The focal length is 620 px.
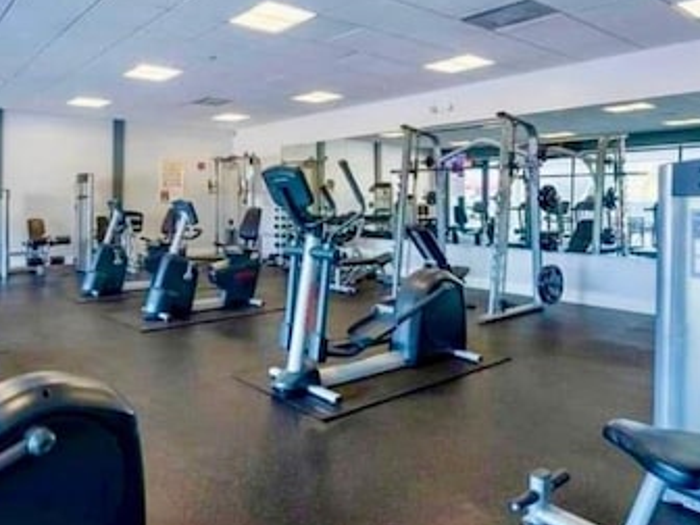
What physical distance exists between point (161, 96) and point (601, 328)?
247 inches

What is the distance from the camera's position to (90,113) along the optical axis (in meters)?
9.96

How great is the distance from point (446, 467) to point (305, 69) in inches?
214

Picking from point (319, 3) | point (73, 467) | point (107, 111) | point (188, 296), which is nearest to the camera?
point (73, 467)

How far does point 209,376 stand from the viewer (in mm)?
4009

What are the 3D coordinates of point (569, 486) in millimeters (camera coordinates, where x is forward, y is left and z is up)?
(2711, -879, -925)

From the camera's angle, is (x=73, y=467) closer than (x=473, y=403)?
Yes

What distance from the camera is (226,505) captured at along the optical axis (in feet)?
7.53

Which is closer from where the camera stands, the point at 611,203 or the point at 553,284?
the point at 553,284

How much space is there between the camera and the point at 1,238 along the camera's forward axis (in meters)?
9.03

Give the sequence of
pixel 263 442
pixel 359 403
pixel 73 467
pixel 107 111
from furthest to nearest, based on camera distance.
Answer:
pixel 107 111
pixel 359 403
pixel 263 442
pixel 73 467

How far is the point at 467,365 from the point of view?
14.7 ft

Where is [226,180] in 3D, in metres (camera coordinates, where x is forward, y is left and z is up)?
(12.34, 2.56, 1.66)

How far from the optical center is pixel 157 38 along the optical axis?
5.70 m

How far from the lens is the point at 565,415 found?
3586mm

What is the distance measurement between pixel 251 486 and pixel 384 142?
11.1 metres

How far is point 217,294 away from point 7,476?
5.98 m

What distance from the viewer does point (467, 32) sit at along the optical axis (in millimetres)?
5804

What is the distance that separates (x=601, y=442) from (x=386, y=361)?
147 cm

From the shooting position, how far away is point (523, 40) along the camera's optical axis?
242 inches

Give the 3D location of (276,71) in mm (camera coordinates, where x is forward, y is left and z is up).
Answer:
(7225, 898, 2221)

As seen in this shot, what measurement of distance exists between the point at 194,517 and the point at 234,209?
10702 millimetres
